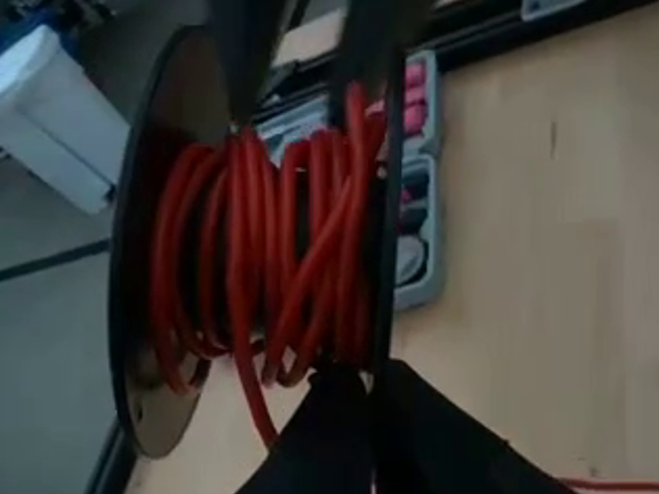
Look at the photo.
which one is more distant the spot at 32,55 or the black spool at pixel 256,235
Reply in plain English.

I think the spot at 32,55.

which one is more distant the spot at 475,120 or the spot at 32,419
Reply in plain English.

I think the spot at 32,419.

which one is more distant the spot at 153,15 or the spot at 153,220
Reply in plain English.

I think the spot at 153,15.

which one is more distant the spot at 425,61 or the spot at 446,218
Reply in plain English.

I think the spot at 425,61.

